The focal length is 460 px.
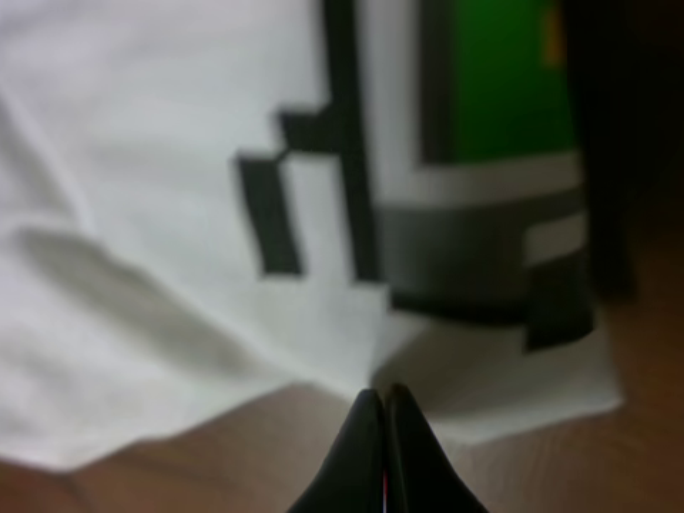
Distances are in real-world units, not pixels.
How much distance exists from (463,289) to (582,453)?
89mm

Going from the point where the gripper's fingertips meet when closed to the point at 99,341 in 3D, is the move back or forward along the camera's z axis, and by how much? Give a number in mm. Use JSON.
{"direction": "forward", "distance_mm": 19}

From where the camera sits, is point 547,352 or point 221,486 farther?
point 221,486

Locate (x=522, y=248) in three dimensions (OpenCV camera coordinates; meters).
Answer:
(0.031, -0.001, 0.078)

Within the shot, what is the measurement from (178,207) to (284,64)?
35mm

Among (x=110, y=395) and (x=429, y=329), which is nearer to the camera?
(x=429, y=329)

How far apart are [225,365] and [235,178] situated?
4.7cm

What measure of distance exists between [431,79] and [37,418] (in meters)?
0.138

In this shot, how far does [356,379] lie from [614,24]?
98 mm

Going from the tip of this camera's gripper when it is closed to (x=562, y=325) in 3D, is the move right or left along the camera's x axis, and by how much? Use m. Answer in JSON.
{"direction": "right", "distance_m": 0.035}

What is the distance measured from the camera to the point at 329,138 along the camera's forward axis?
0.073 m

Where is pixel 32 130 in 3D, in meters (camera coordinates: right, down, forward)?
(-0.061, -0.025, 0.096)

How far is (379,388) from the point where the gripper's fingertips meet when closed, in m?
0.007

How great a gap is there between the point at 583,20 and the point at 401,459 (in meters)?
0.102

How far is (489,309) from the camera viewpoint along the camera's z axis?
3.24 inches

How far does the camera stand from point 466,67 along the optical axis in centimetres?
6.6

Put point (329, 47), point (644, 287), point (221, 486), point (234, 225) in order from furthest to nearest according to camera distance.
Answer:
point (221, 486) → point (644, 287) → point (234, 225) → point (329, 47)

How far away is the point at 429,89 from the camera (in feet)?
0.220

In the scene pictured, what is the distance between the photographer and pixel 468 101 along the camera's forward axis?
0.068m

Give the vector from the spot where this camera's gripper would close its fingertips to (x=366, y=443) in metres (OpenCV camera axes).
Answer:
(-0.004, -0.006, -0.025)

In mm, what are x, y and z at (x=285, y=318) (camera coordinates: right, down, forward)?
(-11, 13, 96)

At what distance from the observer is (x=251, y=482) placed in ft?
0.605

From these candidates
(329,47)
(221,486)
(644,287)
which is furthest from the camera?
(221,486)

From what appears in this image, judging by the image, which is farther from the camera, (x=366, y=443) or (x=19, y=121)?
(x=19, y=121)

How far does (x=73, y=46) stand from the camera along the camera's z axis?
8.3 cm

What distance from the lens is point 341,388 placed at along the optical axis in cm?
10.1

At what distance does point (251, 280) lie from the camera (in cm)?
9.3
